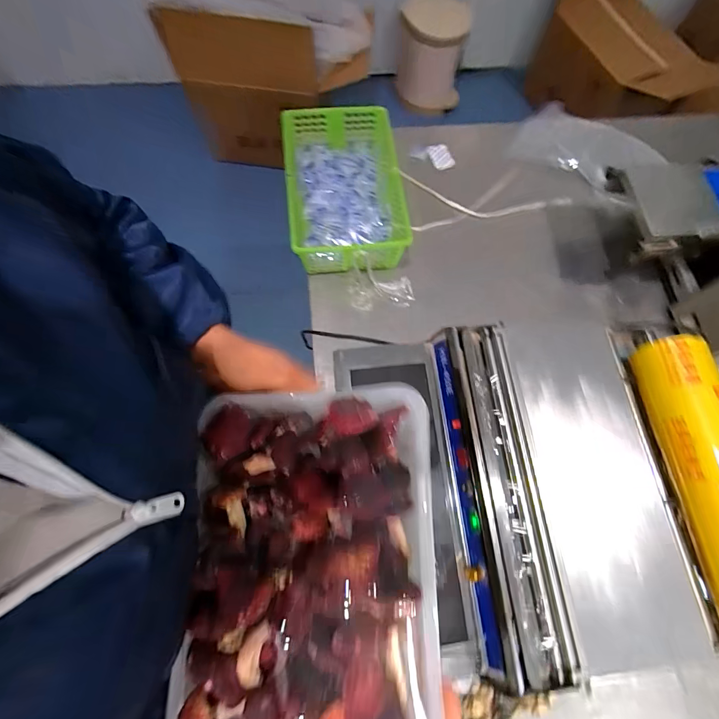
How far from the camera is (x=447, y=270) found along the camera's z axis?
0.754 meters

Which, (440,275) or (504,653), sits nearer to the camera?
(504,653)

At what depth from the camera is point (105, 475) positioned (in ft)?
0.688

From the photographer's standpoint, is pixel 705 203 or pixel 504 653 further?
pixel 705 203

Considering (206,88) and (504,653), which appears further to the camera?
(206,88)

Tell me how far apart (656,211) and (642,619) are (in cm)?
68.4

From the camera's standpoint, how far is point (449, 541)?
0.541 metres

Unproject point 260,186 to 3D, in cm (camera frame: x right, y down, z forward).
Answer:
(-43.3, -76.6, 166.5)

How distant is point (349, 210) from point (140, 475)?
651 mm

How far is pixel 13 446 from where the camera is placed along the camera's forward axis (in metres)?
0.180

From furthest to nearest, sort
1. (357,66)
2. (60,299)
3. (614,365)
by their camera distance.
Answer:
(357,66)
(614,365)
(60,299)

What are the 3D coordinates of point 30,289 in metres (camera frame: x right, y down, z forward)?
(-0.177, -0.039, 0.210)

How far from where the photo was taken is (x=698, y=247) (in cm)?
64.1

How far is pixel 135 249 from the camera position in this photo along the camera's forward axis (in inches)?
14.57

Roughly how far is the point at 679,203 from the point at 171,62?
1.638 meters

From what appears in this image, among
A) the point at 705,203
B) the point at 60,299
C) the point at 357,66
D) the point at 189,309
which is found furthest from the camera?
the point at 357,66

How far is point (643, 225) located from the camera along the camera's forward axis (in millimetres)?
720

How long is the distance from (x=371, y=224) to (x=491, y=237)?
0.253 m

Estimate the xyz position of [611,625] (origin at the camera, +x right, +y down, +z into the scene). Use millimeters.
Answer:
(316, 331, 474)

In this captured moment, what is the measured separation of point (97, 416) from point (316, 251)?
0.496 meters

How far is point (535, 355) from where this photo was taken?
1.915 feet

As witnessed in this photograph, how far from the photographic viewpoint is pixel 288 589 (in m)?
0.275

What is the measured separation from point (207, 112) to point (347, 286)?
119.0cm
